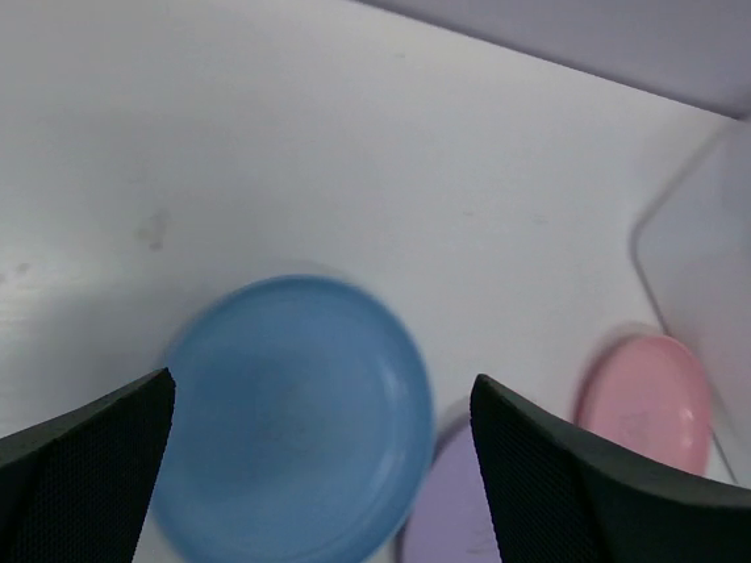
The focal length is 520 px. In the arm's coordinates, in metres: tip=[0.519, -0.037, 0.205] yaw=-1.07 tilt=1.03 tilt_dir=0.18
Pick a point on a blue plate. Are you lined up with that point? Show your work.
Blue plate: at (296, 434)
Where the gripper would land, going straight down: (191, 366)
Gap right in the picture ≈ 0.071 m
Gap up in the picture ≈ -0.046 m
Picture right, in the arm's axes = (cos(yaw), sin(yaw)) = (cos(-1.07), sin(-1.07)) = (0.480, -0.877)
Picture up, in the arm's axes = (-sin(yaw), cos(yaw)) = (0.877, 0.480)
Move = gap right × picture right + gap up × picture up = 0.071 × (0.480, -0.877) + (-0.046) × (0.877, 0.480) = (-0.006, -0.084) m
New position = tip + move = (0.519, -0.037) + (-0.006, -0.084) = (0.513, -0.121) m
Length of the move = √((-0.006)² + (-0.084)²) = 0.084 m
Lined up (within 0.02 m)? 0.084 ≥ 0.02, so no
